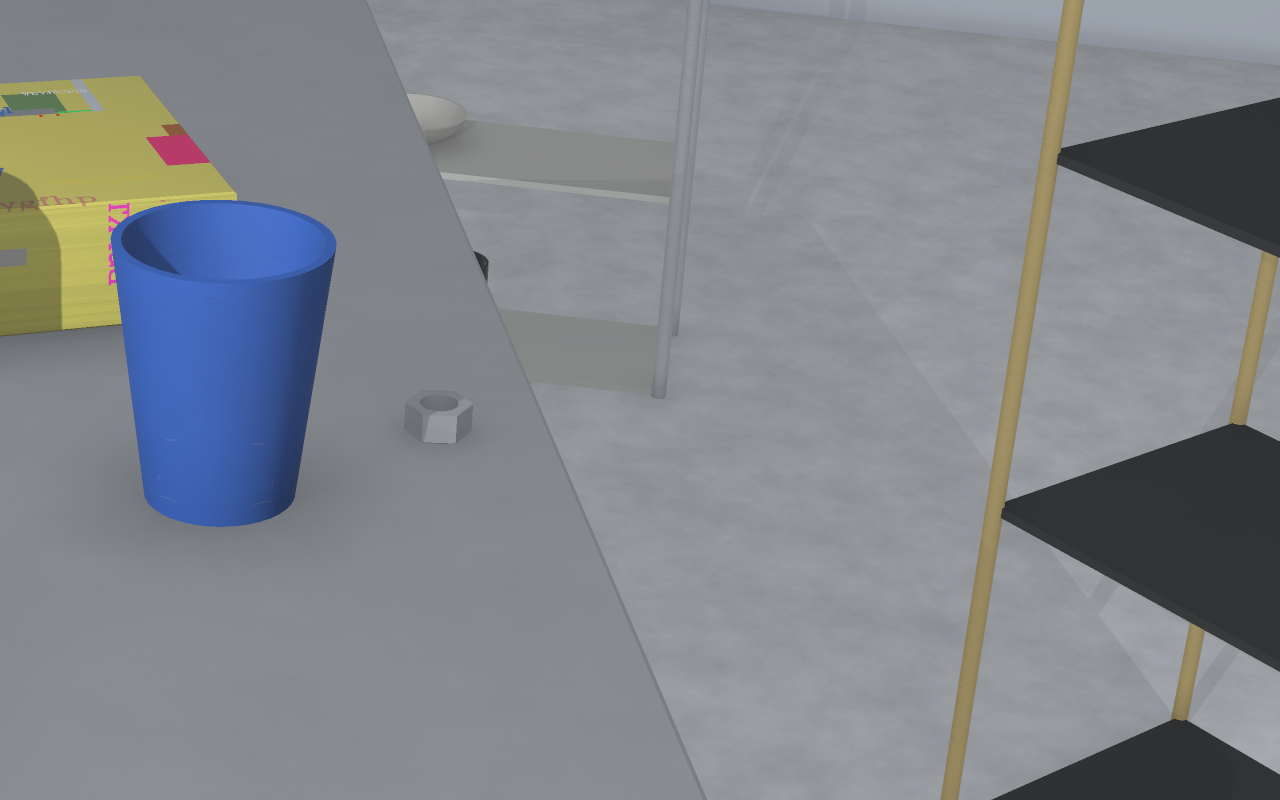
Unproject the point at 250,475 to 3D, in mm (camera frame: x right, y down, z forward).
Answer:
(-117, 23, 798)

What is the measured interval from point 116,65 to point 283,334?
447mm

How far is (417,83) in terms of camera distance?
3.57 metres

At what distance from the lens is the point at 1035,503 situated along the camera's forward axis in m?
1.95

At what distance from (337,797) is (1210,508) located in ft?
4.51

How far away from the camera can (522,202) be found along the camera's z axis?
10.500 feet

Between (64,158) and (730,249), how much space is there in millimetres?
2201

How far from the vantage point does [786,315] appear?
2.95m

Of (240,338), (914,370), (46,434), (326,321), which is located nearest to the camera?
(240,338)

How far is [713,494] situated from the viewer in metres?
2.54

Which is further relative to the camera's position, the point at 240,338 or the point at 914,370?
the point at 914,370

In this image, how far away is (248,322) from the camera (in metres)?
0.77

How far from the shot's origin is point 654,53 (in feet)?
12.39

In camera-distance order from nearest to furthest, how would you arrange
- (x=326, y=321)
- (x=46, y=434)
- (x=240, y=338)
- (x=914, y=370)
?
(x=240, y=338) < (x=46, y=434) < (x=326, y=321) < (x=914, y=370)

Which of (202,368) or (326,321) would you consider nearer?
(202,368)

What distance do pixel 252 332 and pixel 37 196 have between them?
0.560 ft

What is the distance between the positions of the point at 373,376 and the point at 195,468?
128 millimetres

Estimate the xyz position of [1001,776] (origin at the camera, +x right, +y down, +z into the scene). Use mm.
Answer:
(289, 301, 2129)

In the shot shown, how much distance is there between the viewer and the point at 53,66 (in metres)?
1.18

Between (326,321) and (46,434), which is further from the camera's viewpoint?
(326,321)

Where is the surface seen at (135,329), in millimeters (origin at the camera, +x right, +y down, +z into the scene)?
(-148, -21, 780)

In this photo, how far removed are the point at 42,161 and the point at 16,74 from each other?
24.3 cm

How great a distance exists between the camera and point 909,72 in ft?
12.45
